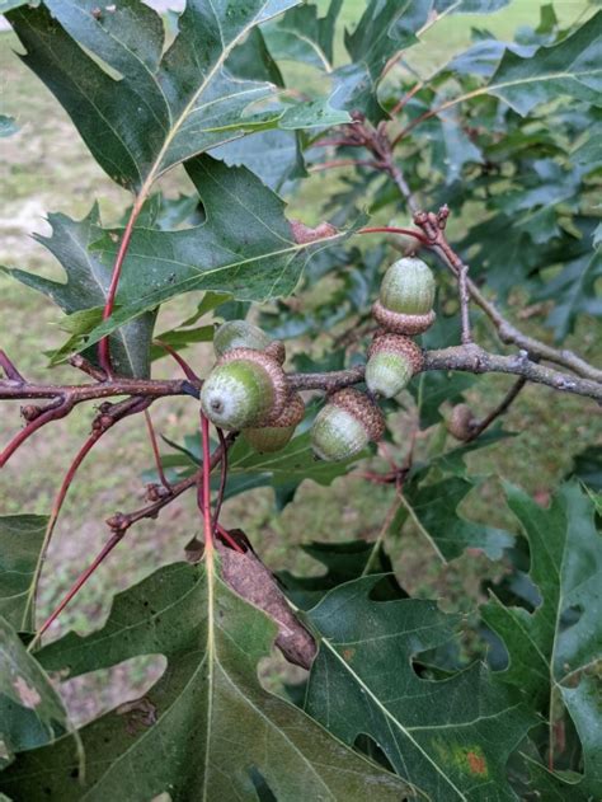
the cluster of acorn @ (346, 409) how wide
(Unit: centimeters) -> 3.9
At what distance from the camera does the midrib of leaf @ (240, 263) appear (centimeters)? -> 26.5
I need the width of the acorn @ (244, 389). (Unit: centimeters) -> 1.7
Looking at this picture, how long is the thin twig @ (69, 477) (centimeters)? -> 5.7
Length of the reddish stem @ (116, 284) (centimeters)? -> 4.0
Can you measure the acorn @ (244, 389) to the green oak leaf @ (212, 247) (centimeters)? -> 3.8
